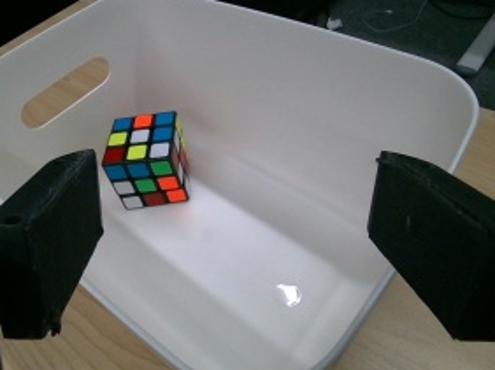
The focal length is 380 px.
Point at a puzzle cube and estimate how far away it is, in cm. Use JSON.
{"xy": [144, 160], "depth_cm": 29.1}
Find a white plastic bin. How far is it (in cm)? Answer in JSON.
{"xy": [243, 274], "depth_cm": 28.3}
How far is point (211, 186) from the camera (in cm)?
33.8
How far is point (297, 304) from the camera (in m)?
0.27
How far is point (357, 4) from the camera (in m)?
1.71
